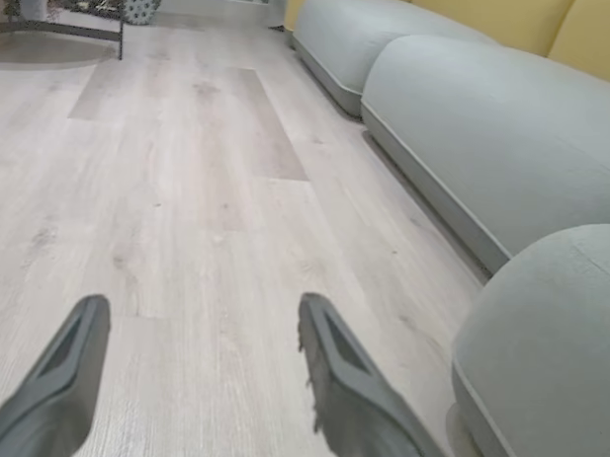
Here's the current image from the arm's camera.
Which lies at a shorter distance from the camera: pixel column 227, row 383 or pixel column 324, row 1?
pixel column 227, row 383

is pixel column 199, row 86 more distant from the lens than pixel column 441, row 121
yes

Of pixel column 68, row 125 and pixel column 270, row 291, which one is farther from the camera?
pixel column 68, row 125

